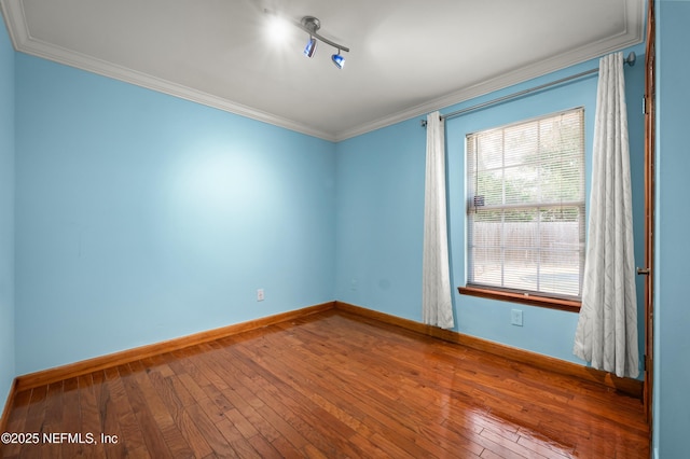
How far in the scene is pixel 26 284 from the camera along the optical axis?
7.22ft

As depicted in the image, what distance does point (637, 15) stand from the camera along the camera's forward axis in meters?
1.92

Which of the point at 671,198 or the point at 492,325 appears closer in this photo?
the point at 671,198

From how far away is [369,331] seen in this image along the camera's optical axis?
343 centimetres

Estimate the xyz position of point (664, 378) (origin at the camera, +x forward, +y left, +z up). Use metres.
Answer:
(1.08, -1.16, -0.54)

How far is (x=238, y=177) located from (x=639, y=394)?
3.94m

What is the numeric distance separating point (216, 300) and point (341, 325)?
4.81 ft

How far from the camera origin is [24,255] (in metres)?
2.19

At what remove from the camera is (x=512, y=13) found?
193 cm

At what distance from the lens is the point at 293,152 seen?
3986 mm

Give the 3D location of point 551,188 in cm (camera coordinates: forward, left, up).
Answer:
(254, -177, 36)

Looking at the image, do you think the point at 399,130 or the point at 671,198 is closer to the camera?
the point at 671,198

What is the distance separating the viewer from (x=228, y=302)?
10.9 ft

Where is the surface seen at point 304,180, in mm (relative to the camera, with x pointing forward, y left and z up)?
(4102, 558, 677)

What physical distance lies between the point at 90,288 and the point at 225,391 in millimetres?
1455

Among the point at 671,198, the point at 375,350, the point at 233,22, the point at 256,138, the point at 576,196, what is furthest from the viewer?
the point at 256,138

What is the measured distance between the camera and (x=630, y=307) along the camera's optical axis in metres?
2.04

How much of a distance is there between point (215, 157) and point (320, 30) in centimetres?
179

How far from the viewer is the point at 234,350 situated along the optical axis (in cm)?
287

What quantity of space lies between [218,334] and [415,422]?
89.6 inches

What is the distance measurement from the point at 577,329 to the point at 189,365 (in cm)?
316

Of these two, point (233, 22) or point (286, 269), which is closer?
point (233, 22)

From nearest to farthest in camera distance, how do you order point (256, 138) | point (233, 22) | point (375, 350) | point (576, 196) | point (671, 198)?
point (671, 198)
point (233, 22)
point (576, 196)
point (375, 350)
point (256, 138)
